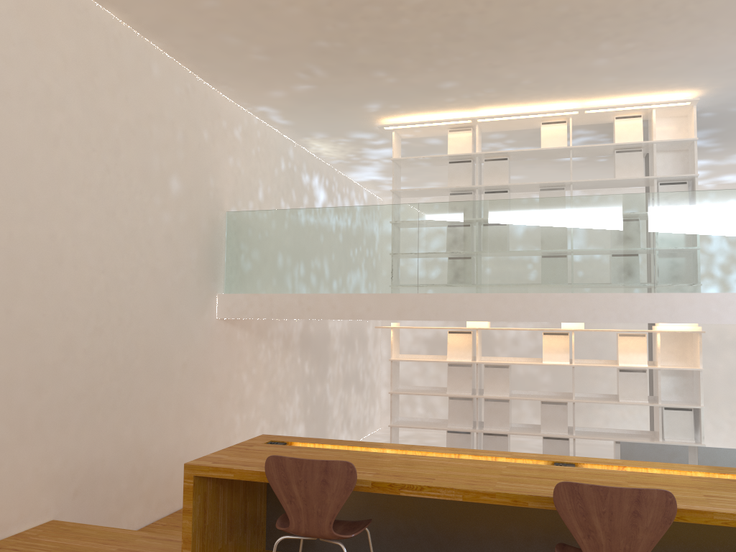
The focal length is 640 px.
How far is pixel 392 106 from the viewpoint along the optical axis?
20.2 ft

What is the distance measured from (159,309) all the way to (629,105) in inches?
177

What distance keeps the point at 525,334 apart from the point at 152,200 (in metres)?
6.86

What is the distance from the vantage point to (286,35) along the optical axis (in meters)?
4.79

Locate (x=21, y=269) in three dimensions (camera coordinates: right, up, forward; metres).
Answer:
(-2.01, 0.04, 3.70)

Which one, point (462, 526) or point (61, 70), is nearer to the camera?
point (462, 526)

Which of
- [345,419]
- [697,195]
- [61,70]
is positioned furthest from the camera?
[345,419]

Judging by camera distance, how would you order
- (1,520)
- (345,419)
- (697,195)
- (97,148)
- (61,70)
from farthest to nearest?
(345,419), (697,195), (97,148), (61,70), (1,520)

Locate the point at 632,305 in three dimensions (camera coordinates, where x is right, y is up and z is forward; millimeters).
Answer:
(1963, -216, 4725)

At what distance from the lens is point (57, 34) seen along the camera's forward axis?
3983 mm

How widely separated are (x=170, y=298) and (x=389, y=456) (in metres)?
2.78

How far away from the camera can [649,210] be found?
4.84 meters

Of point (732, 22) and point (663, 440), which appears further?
point (663, 440)

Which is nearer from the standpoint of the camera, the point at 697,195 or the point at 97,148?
the point at 97,148

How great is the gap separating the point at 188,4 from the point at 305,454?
316 centimetres

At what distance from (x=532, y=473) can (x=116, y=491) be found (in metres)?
3.10

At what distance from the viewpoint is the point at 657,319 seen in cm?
467

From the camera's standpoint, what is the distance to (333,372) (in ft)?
28.2

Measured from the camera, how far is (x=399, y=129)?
260 inches

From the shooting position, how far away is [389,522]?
3237 mm

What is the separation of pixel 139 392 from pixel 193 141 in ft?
7.02

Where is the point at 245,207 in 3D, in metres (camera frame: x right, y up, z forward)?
(-1.21, 0.68, 6.29)

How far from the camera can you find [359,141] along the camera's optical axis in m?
7.41
